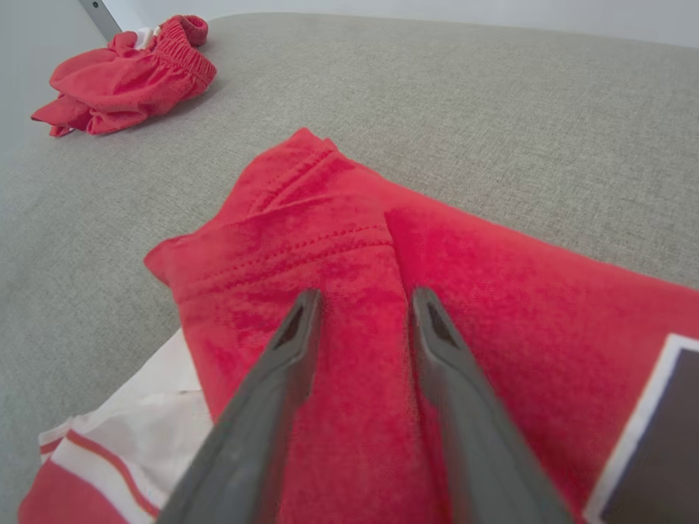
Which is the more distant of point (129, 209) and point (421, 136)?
point (129, 209)
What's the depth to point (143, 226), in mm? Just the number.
212
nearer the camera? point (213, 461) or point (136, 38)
point (213, 461)
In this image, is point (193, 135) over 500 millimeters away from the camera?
No
